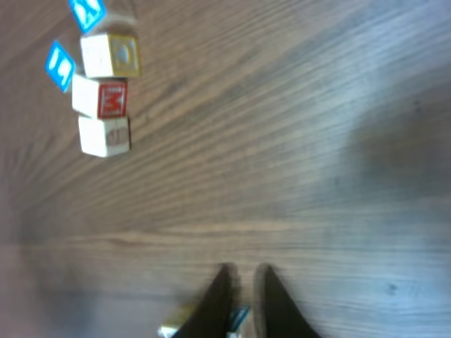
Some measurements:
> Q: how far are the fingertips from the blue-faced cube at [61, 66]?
24.7 centimetres
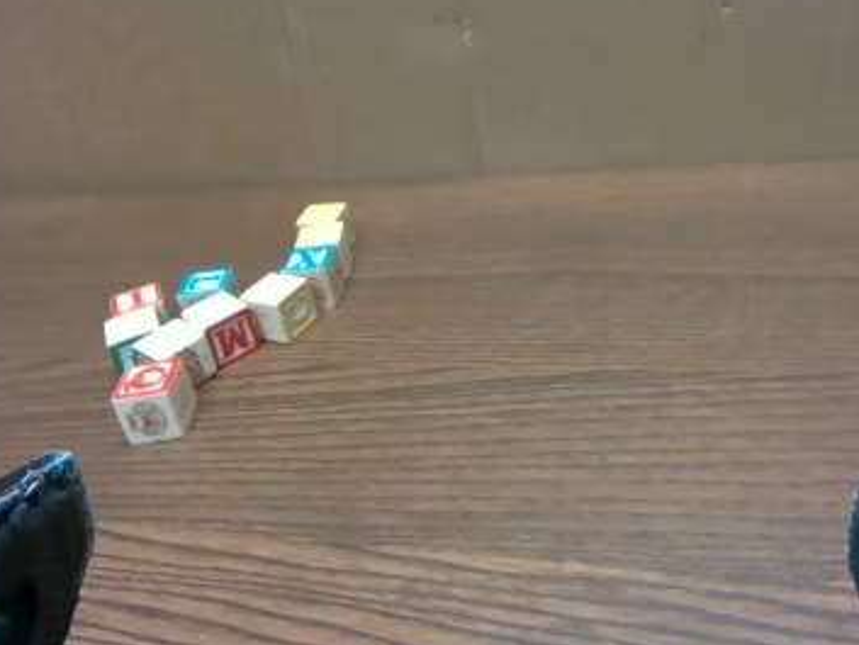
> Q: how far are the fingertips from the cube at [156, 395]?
34.4 centimetres
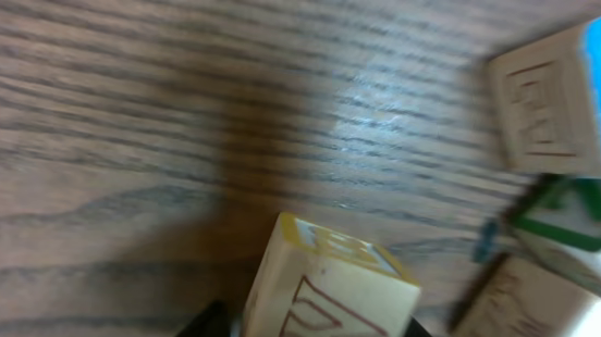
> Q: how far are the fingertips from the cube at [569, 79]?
8.2 centimetres
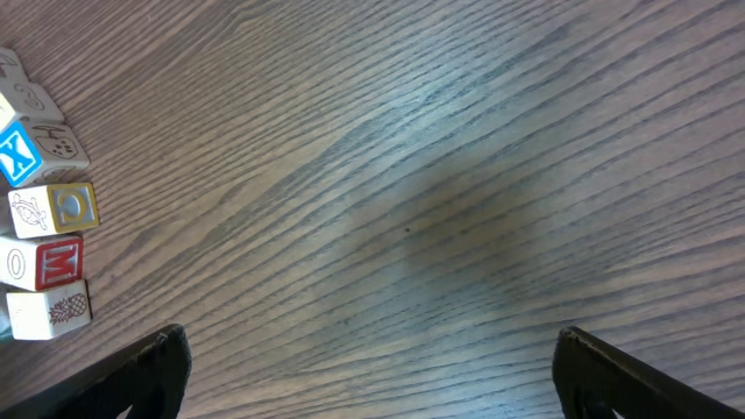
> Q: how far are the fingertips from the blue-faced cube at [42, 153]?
23.9 centimetres
